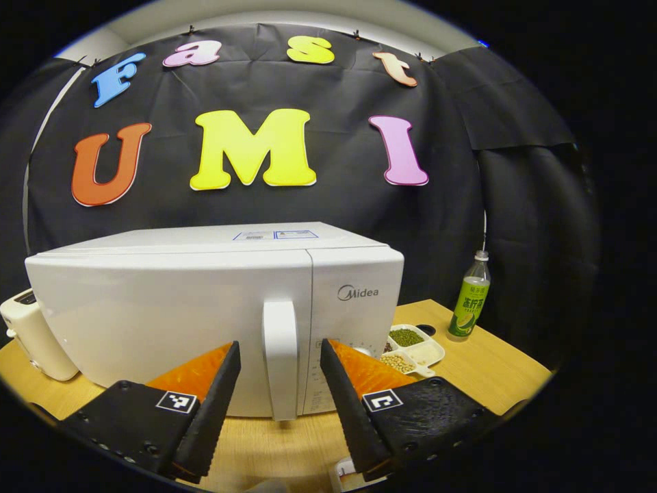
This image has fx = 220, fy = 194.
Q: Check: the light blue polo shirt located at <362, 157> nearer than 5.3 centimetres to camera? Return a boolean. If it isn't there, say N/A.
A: N/A
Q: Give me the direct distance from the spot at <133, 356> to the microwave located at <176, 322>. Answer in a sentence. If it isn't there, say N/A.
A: From the spot at <133, 356> to the microwave located at <176, 322> it is 7.9 centimetres.
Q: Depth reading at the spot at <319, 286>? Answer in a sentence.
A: Along the camera's viewing axis, the spot at <319, 286> is 13.7 centimetres out.
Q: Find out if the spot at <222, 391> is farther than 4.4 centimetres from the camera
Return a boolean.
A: true
